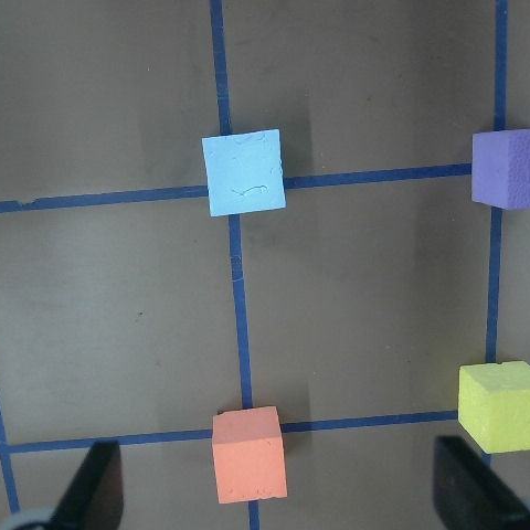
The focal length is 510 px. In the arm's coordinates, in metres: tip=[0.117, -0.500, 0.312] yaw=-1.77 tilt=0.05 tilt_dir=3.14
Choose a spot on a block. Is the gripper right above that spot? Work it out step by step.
Block: at (507, 407)
Where the gripper would land: (246, 274)
Gap right in the picture ≈ 0.222 m
Gap up in the picture ≈ -0.113 m
Picture right, in the arm's axes = (cos(yaw), sin(yaw)) = (cos(-1.77), sin(-1.77)) = (-0.198, -0.980)
Picture up, in the arm's axes = (-sin(yaw), cos(yaw)) = (0.980, -0.198)
Move = gap right × picture right + gap up × picture up = 0.222 × (-0.198, -0.980) + (-0.113) × (0.980, -0.198) = (-0.155, -0.195) m
New position = tip + move = (0.117, -0.500) + (-0.155, -0.195) = (-0.038, -0.695) m
Distance to move = √((-0.155)² + (-0.195)²) = 0.249 m
Lined up (within 0.02 m)? 0.249 ≥ 0.02, so no
